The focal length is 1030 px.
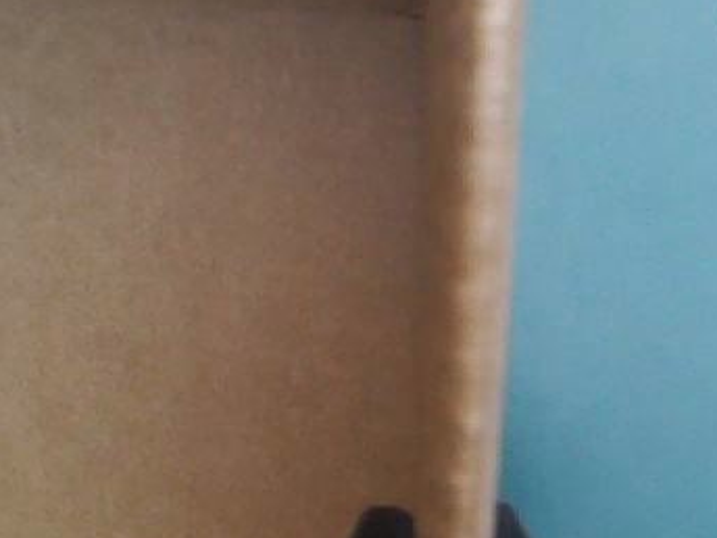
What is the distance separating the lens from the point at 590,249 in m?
0.238

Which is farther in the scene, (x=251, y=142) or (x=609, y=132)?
(x=609, y=132)

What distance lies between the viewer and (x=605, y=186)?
0.239 m

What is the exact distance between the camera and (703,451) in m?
0.232

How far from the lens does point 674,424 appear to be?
233 mm

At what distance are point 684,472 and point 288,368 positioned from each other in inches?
4.19

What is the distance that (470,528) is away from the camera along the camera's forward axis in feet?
0.272

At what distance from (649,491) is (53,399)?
133 millimetres

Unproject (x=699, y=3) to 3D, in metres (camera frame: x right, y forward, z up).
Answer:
(0.080, 0.239, 0.062)

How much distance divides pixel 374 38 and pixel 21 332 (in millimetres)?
79

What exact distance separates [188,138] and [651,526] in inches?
5.39

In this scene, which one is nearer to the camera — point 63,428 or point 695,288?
point 63,428

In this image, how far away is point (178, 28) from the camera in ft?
0.581

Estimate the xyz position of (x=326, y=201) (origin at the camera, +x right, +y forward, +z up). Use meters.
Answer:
(-0.005, 0.177, 0.012)

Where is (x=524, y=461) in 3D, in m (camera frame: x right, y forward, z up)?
(0.038, 0.234, -0.044)

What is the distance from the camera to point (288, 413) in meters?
0.180

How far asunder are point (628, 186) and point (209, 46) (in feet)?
0.358

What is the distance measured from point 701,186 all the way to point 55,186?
14.3cm

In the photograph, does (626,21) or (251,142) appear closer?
(251,142)

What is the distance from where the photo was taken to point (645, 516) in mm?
232

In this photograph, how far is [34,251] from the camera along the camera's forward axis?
182 millimetres
